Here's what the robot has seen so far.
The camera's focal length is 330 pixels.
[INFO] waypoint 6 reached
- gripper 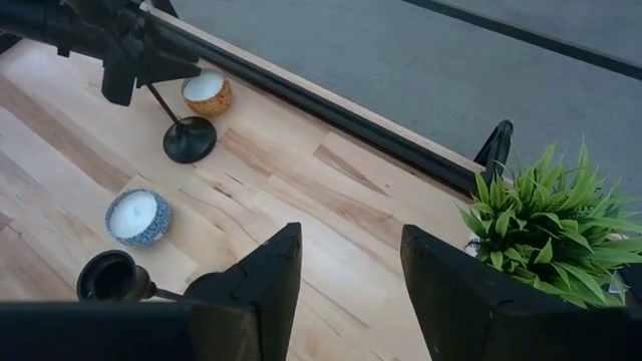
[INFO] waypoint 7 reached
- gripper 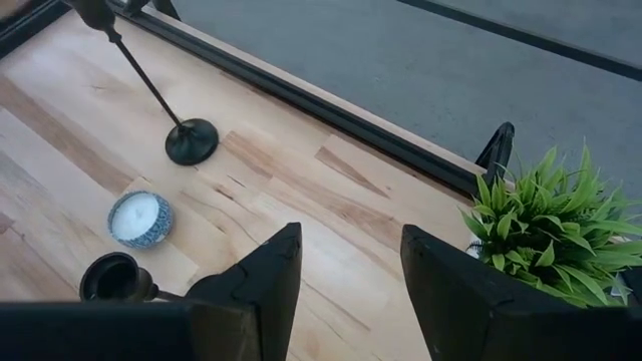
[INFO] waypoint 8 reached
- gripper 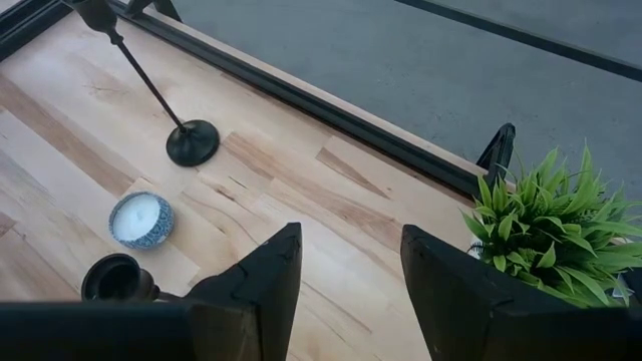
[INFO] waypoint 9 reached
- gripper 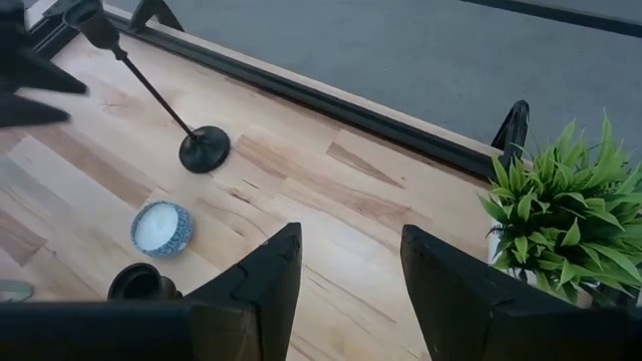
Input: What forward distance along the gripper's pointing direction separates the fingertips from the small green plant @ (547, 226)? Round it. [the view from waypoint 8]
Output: around 9 cm
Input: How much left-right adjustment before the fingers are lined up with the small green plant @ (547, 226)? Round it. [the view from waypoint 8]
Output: right: 14 cm
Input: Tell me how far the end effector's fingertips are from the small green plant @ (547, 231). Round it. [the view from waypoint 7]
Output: around 17 cm
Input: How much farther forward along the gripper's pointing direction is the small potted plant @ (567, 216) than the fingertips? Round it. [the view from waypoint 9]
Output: around 9 cm
